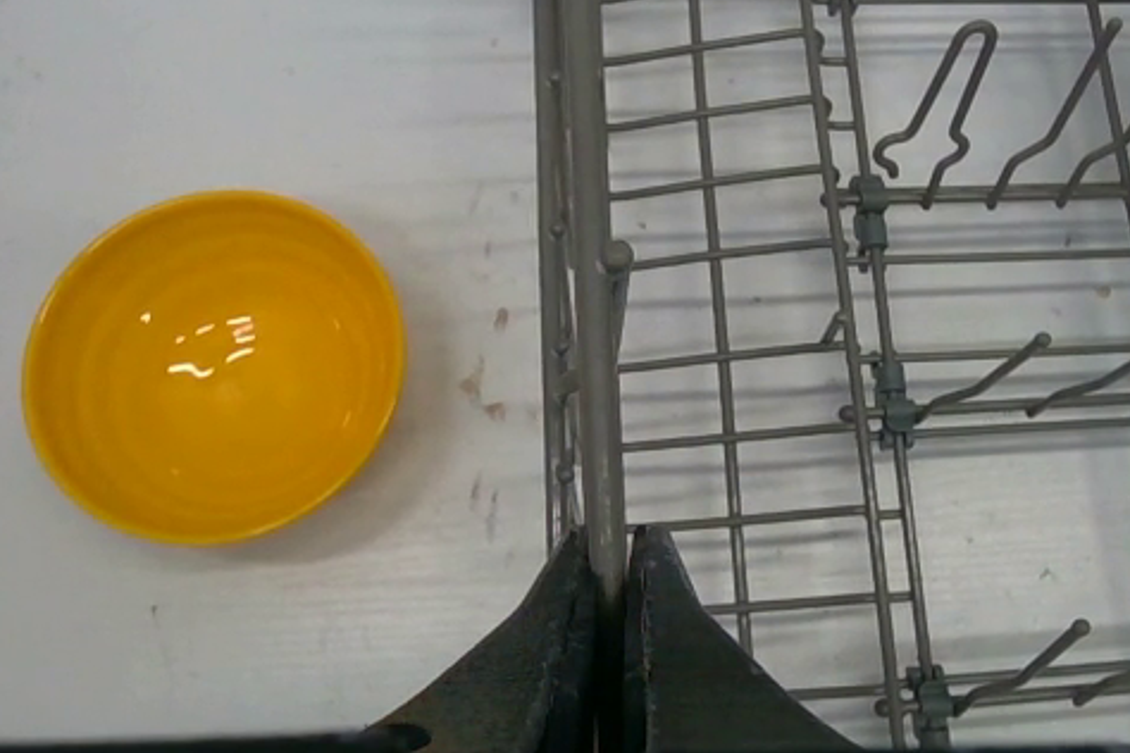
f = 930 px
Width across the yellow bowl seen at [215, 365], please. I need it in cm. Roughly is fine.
It measures about 13 centimetres.
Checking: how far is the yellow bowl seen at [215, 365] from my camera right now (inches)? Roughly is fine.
14 inches, roughly.
